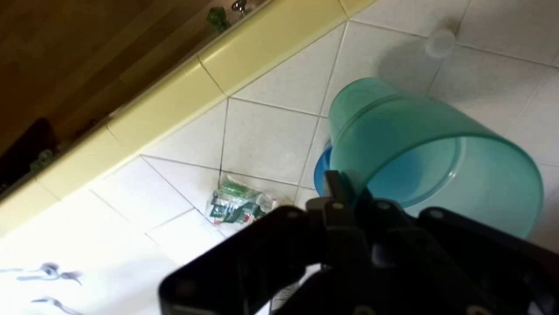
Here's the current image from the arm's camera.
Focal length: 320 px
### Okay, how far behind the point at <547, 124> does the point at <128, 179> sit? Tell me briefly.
Around 3.2 inches, I think.

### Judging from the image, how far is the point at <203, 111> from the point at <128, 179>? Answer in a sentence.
It comes to 6.5 inches.

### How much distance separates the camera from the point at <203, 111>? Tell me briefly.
About 15.0 inches.

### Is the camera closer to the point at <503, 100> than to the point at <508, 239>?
Nope.

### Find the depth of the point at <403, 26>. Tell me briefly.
12.6 inches.

